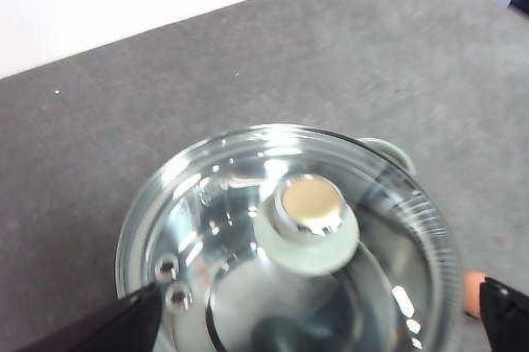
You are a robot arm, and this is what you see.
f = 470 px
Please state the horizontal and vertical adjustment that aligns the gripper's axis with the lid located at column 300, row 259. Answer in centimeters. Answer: left: 1.3 cm, then down: 6.5 cm
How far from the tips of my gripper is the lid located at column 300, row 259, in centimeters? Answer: 16.0 cm
